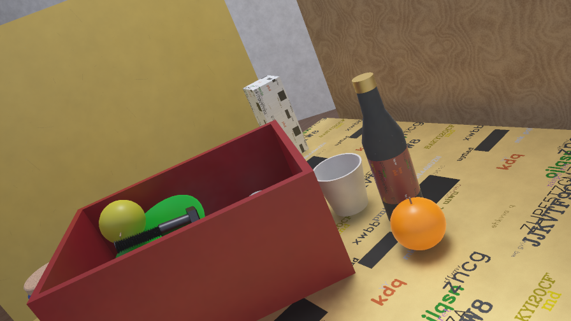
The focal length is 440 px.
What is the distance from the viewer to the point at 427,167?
774mm

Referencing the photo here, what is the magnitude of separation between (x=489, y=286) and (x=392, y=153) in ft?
0.673

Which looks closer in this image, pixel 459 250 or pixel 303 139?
pixel 459 250

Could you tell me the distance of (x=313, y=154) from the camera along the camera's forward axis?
3.310 feet

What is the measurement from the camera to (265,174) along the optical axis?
2.615 ft

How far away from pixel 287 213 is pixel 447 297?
212mm

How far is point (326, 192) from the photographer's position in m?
0.717

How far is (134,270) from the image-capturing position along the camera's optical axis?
0.534m

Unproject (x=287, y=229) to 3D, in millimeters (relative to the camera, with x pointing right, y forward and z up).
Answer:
(3, 559, -89)

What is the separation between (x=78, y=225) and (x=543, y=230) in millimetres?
680

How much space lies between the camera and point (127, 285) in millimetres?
539

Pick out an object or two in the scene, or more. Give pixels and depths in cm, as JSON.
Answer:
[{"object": "cup", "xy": [345, 188], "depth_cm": 69.9}, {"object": "bottle", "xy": [385, 147], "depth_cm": 60.0}, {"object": "box", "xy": [274, 107], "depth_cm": 98.4}, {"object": "bolt", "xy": [158, 231], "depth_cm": 62.5}]

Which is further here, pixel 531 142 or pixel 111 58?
pixel 111 58

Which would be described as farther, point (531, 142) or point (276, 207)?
point (531, 142)

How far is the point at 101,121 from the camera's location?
1.112 m

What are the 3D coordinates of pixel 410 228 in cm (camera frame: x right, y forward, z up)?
(16.2, 56.2, -8.8)

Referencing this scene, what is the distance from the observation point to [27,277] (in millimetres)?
1054

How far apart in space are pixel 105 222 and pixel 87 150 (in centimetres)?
49.5
